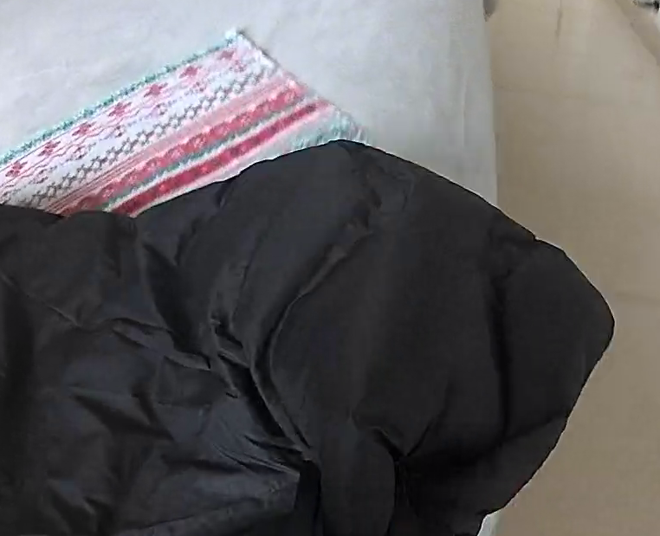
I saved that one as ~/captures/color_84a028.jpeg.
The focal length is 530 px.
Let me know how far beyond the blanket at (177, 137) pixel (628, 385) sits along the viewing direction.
About 38.1 cm

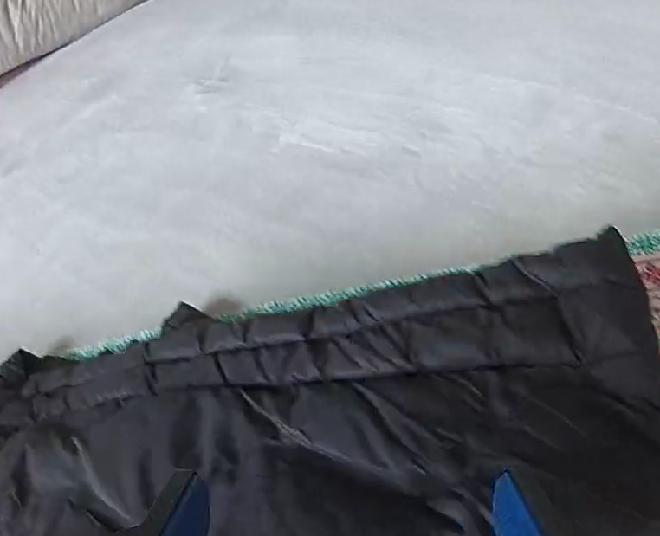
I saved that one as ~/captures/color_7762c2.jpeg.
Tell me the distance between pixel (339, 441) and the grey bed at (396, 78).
About 38.8 cm

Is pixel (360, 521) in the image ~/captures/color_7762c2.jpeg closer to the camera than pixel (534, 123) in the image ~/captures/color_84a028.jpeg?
Yep

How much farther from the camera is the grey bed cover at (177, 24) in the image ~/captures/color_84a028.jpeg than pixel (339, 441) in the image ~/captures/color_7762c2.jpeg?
24.4 cm

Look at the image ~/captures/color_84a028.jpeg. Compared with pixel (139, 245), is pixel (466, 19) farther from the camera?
Yep

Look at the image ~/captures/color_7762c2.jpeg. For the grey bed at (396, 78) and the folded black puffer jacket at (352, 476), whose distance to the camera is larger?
The grey bed

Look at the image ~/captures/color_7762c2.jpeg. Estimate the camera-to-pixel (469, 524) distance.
About 18.2 cm

